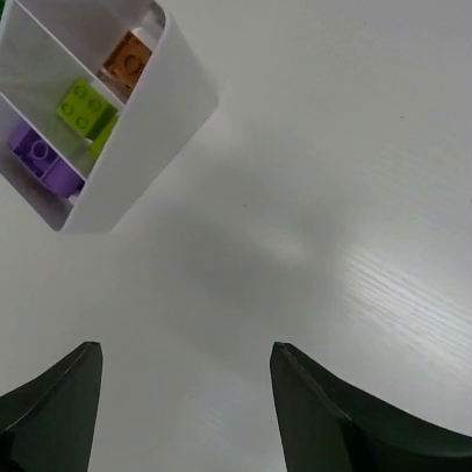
Operator: Quick one: fingertip distance to the green brick at 84,107? Tell me briefly.
Robot: Looks like 266 mm.
Operator: How far are the fingers' ends from the purple brick at 27,144? Tell me briefly.
Robot: Roughly 248 mm.
